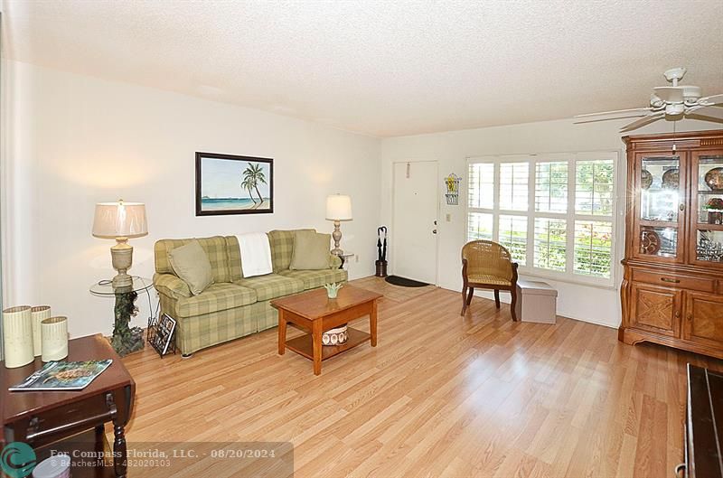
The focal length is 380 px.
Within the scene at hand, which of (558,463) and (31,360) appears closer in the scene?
(31,360)

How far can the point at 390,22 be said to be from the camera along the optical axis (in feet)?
7.26

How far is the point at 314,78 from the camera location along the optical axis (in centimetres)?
329

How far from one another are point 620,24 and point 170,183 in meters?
4.10

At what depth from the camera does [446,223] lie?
6.04m

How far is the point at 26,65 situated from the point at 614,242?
6098mm

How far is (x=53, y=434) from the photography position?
1.55 meters

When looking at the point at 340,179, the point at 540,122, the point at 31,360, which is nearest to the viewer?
the point at 31,360

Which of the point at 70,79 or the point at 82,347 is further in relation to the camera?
the point at 70,79

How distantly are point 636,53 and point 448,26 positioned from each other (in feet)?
4.59

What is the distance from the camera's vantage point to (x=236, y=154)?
4684 mm

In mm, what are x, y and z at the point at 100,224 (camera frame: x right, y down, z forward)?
(-2203, -122, 3227)

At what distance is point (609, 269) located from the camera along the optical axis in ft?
14.9

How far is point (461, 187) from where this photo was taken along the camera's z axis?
578 centimetres

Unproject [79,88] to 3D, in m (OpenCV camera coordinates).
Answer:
(-2.57, -1.37, 3.47)

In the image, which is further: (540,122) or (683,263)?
(540,122)

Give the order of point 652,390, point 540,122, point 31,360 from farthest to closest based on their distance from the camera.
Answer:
1. point 540,122
2. point 652,390
3. point 31,360

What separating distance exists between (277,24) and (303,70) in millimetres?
837

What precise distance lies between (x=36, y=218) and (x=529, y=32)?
13.5 feet

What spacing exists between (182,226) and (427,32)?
328 centimetres

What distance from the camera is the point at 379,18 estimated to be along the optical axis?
2.17m

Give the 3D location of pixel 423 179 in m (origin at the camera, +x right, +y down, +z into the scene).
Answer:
(1.02, -0.98, 6.30)

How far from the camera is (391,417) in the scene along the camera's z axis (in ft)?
8.54
